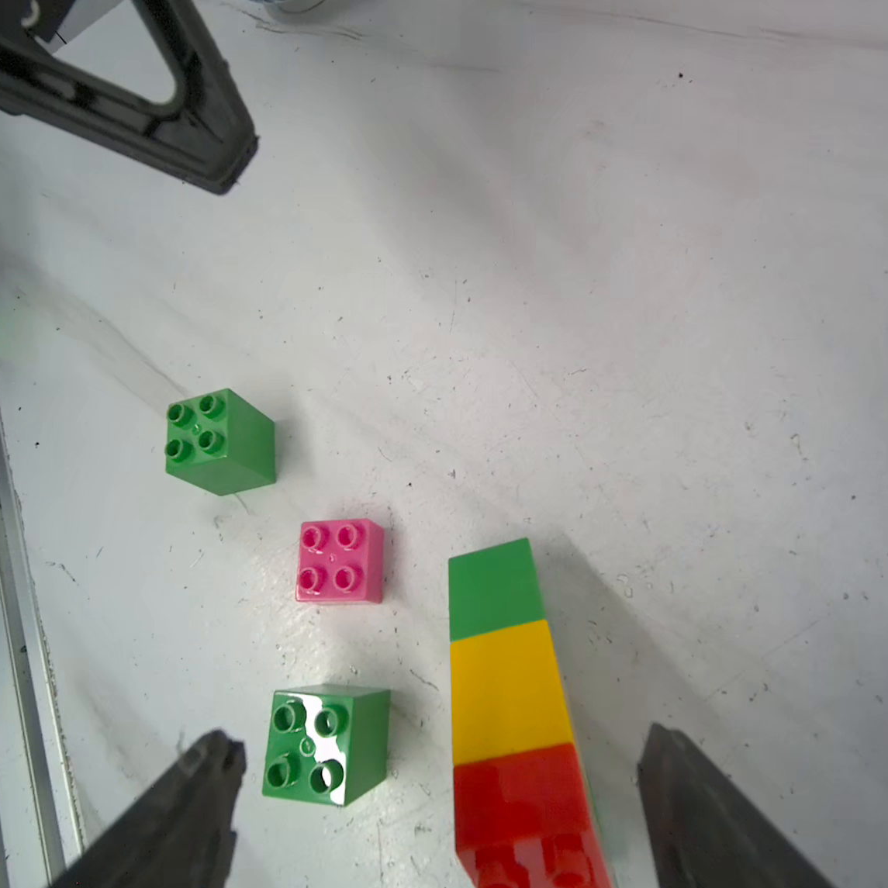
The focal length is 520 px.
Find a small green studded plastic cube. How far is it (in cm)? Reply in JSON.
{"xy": [329, 722], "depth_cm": 17.9}
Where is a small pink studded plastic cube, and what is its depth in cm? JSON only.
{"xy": [340, 573], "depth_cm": 21.1}
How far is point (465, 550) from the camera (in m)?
0.223
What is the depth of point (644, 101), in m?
0.271
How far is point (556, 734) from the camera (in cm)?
13.2
